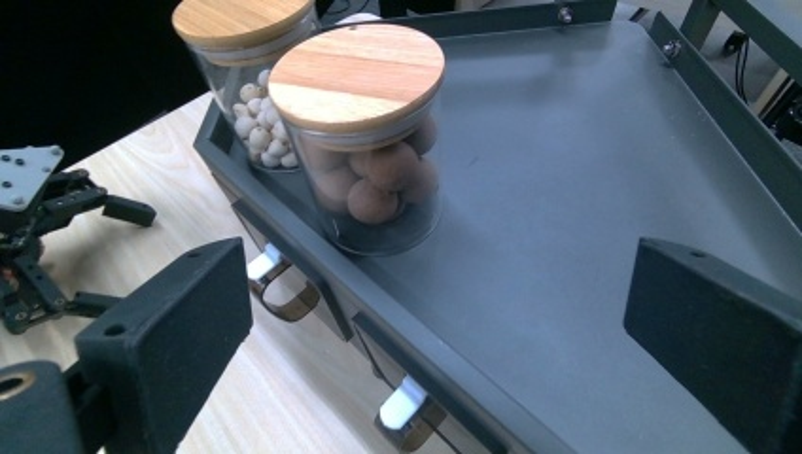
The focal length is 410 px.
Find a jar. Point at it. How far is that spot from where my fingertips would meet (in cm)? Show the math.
Where the fingertips would meet: at (433, 251), depth ≈ 11.2 cm
Jar: at (354, 80), depth ≈ 15.6 cm
Ahead = object depth − fingertip depth = 15.6 − 11.2 = 4.4 cm
Right of the fingertips ≈ -2.6 cm
Down from the fingertips ≈ -6.2 cm
Straight-line distance = √(ahead² + right² + down²) = √(4.4² + (-2.6)² + (-6.2)²) = 8.0 cm
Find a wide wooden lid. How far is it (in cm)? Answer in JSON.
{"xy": [218, 23], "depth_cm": 19.4}
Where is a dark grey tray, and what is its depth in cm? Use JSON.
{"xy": [594, 163], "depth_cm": 22.9}
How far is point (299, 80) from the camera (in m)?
0.162
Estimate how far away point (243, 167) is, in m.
0.253
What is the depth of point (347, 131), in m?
0.146
